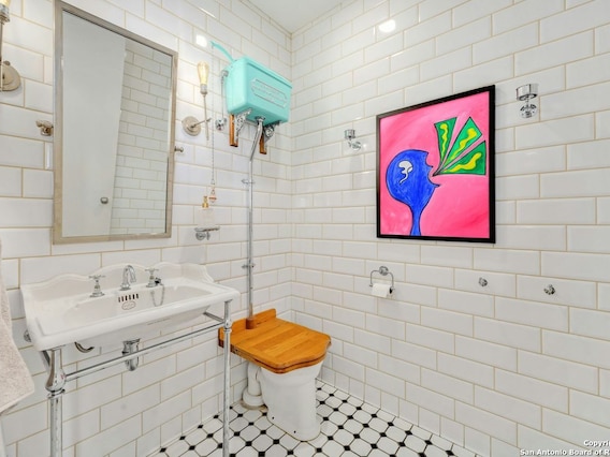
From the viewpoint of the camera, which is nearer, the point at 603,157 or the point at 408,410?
the point at 603,157

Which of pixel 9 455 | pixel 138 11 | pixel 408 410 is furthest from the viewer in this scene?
pixel 408 410

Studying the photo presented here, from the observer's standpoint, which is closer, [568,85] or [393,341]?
[568,85]

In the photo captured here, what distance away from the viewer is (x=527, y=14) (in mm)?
1217

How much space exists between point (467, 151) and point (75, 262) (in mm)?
1803

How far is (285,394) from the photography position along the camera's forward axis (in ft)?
4.95

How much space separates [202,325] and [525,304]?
1585 mm

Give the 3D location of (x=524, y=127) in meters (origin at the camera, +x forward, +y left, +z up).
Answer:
(1.23, -0.94, 0.43)

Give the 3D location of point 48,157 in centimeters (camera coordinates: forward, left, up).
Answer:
(108, 100, 28)

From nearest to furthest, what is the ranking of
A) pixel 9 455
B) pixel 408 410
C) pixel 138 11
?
pixel 9 455 → pixel 138 11 → pixel 408 410

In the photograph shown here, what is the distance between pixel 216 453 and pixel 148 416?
376 millimetres

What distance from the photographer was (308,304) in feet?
6.65

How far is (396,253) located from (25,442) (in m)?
1.79

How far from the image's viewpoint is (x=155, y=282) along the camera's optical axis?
1311mm

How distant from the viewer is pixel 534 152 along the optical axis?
1210 mm

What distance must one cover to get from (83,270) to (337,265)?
1.34 meters

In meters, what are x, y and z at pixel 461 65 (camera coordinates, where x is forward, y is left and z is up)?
(1.38, -0.75, 0.79)

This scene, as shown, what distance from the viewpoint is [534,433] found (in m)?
1.23

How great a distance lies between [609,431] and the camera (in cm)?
110

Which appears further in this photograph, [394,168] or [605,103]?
[394,168]

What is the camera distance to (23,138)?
103 cm

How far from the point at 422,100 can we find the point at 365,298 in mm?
1158

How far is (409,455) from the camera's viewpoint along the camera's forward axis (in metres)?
1.37
